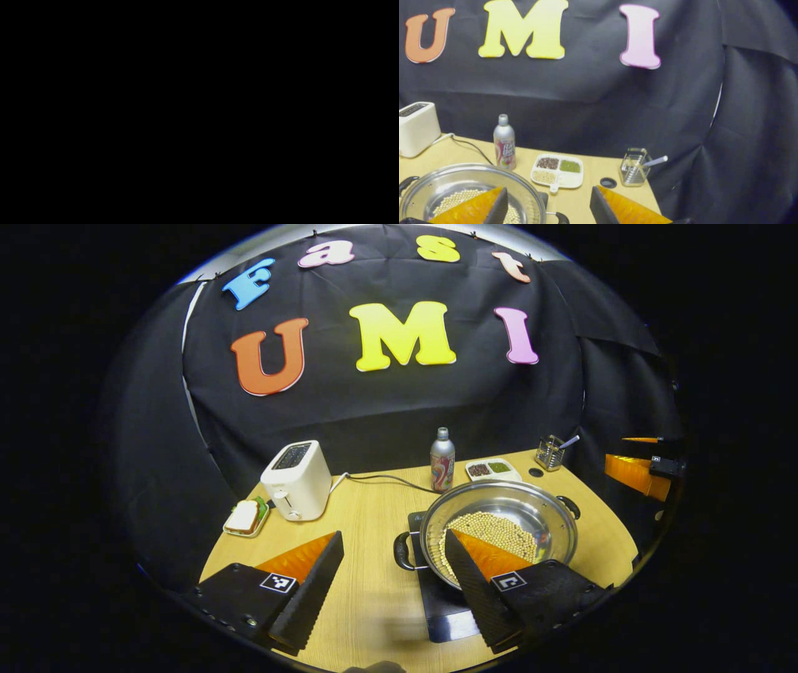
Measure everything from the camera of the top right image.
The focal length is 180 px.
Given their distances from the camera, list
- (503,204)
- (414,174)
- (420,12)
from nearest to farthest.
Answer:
(503,204), (414,174), (420,12)

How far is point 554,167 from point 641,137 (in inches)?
16.03

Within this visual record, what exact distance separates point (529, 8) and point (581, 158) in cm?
68.1

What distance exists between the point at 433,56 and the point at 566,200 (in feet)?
2.773

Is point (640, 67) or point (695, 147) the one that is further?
point (695, 147)

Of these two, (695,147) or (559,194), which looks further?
(695,147)

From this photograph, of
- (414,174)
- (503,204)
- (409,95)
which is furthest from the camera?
(409,95)

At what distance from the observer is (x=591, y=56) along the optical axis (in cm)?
65.0

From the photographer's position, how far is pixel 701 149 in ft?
2.526

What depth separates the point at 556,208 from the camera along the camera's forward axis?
388mm

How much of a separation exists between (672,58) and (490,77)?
2.429 ft

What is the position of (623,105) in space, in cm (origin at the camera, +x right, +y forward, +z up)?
(10.1, 72.1, 3.0)

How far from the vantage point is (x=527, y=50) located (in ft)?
2.017

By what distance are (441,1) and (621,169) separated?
43.25 inches

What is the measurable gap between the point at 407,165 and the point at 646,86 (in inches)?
37.85

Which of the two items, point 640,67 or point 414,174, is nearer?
point 414,174

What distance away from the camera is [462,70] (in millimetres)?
574

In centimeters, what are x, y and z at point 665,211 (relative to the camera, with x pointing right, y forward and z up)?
(43.4, 86.1, -61.9)

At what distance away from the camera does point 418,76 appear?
0.527 meters

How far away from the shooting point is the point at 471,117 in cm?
65.0

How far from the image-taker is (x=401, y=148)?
1.058ft

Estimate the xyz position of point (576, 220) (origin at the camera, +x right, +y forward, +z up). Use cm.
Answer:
(-3.5, 36.3, -29.4)

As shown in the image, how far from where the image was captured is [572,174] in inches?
20.48
